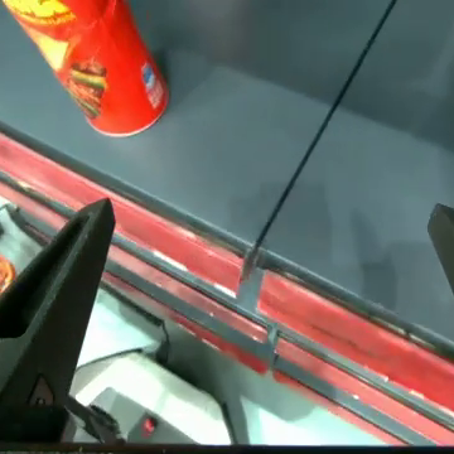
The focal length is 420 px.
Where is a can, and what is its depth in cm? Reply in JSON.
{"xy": [83, 30], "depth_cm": 22.0}
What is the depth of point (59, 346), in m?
0.086
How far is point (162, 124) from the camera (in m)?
0.312
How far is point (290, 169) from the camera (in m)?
0.287
